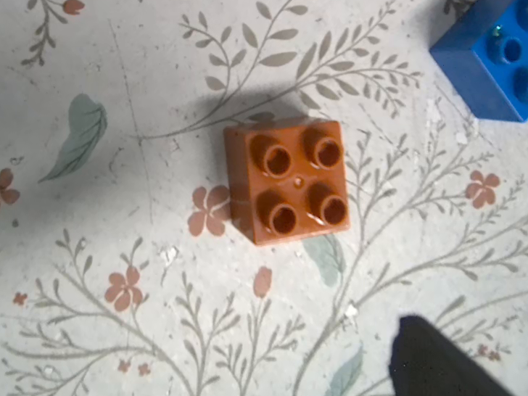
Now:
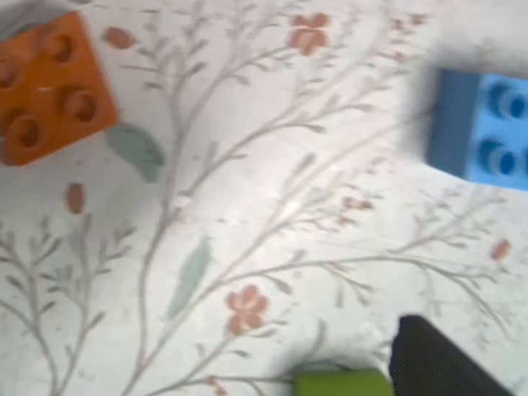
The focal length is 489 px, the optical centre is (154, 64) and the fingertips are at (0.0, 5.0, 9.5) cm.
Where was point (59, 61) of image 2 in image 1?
[320, 164]
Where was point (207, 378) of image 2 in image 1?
out of view
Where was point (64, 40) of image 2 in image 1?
[328, 147]
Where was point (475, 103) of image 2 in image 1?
out of view
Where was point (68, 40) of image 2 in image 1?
[331, 148]
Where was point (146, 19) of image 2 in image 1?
[358, 138]
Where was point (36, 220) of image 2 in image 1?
[224, 293]
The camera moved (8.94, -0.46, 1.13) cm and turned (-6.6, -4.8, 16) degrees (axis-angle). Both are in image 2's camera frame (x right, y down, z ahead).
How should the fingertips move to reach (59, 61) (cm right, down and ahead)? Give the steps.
Match in image 1: (320, 164)
Lens distortion: small
With the camera's turn undone = (320, 164) rotated by (6.6, 4.8, -16) degrees = (379, 53)
Disparity in x = 379 − 59 = 320 px
Pixels from centre = 379 − 154 = 225 px
Depth = (focal length × move right − pixels from centre × move ahead) ÷ disparity = (489 × 8.94 − 225 × 1.13) ÷ 320 = (4371.66 − 254.25) ÷ 320 = 4117.41 ÷ 320 = 12.9 cm
Right of the camera = (x − centre x) × depth ÷ focal length = (59 − 154) × 12.9 ÷ 489 = -2.5 cm
Down from the camera = (y − centre y) × depth ÷ focal length = (61 − 64) × 12.9 ÷ 489 = -0.1 cm
Offset = (right, down, depth) − fingertips = (-2.5, -0.1, 12.9) − (0.0, 5.0, 9.5) = (-2.5, -5.1, 3.4) cm
Would closing now pinch that exact spot? no
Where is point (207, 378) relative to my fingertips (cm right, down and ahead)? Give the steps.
Match in image 1: out of view, so can't triangulate
Estimated depth ≈ 16.1 cm
Right of the camera ≈ 1.7 cm
Down from the camera ≈ 9.7 cm
Offset = (right, down, depth) − fingertips = (1.7, 9.7, 16.1) − (0.0, 5.0, 9.5) = (1.7, 4.7, 6.6) cm
Would closing now pinch that exact spot? no
